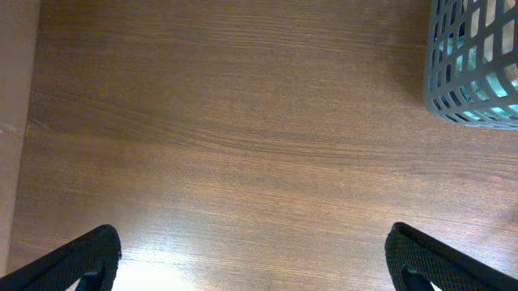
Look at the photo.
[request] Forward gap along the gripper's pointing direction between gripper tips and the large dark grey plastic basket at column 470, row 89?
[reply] 0.180 metres
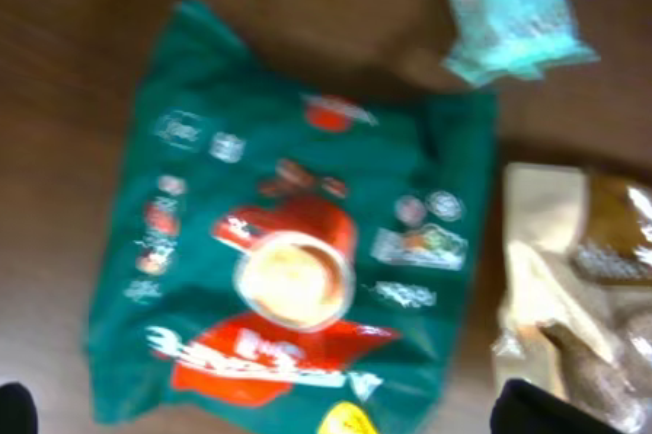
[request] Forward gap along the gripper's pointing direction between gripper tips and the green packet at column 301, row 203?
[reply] 0.151 metres
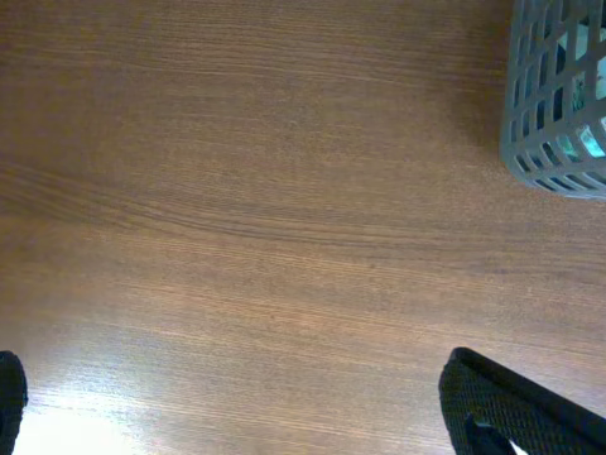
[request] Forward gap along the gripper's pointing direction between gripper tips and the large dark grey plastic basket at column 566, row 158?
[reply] 0.190 metres
